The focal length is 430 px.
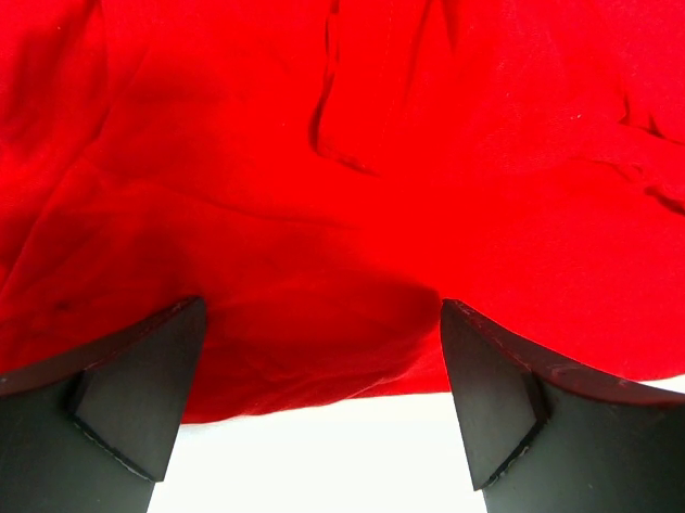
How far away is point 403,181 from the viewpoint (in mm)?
155

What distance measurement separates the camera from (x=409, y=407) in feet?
0.665

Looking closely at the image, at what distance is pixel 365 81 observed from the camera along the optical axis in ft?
0.451

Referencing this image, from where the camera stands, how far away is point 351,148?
0.468 feet

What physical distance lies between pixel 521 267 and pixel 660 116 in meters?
0.081

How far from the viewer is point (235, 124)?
13.3cm

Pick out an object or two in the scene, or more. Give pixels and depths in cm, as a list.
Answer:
- cloth [321,212]: 14.8 cm

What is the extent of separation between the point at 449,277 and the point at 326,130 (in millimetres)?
78

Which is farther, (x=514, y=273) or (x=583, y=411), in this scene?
(x=514, y=273)

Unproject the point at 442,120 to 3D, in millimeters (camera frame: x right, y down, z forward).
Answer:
(34, -47, 147)

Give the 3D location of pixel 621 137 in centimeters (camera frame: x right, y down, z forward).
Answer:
(11.2, -4.8, 17.1)

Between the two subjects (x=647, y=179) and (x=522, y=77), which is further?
(x=647, y=179)

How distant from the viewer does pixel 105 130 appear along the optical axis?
4.81 inches

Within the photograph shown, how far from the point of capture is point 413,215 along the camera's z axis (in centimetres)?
16.2

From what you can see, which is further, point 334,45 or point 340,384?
point 340,384

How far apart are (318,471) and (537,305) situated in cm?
12.8

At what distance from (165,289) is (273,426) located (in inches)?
3.12

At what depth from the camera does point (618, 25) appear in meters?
0.156
